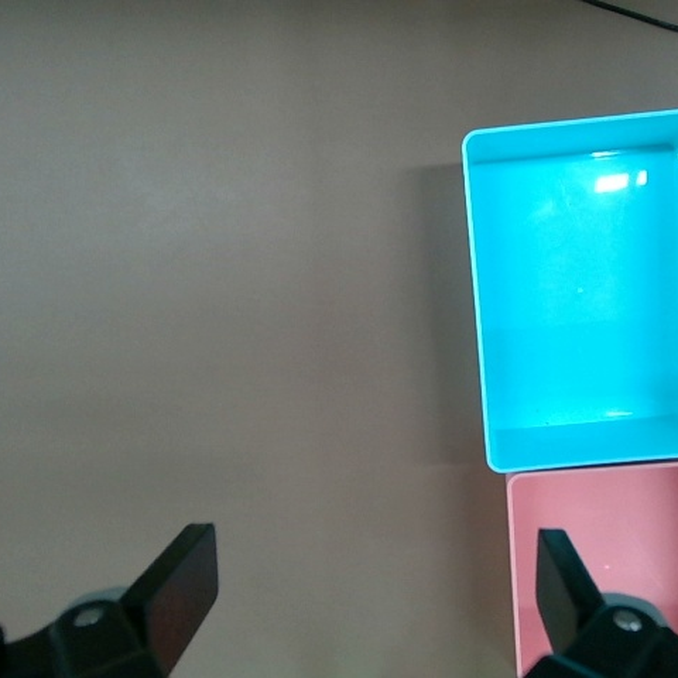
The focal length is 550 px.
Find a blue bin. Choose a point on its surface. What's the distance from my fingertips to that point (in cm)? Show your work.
Where the fingertips would meet: at (381, 540), depth: about 16.4 cm
Blue bin: at (603, 218), depth: about 59.0 cm
Ahead = object depth - fingertip depth = 59.0 - 16.4 = 42.6 cm
Right of the fingertips: about 21.2 cm
Down from the fingertips: about -19.3 cm
Straight-line distance = sqrt(ahead^2 + right^2 + down^2) = sqrt(42.6^2 + 21.2^2 + (-19.3)^2) = 51.3 cm
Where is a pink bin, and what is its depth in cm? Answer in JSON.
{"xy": [663, 533], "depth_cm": 63.5}
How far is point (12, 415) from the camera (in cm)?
64.1
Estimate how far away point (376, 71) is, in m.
0.576
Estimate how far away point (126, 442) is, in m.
0.641
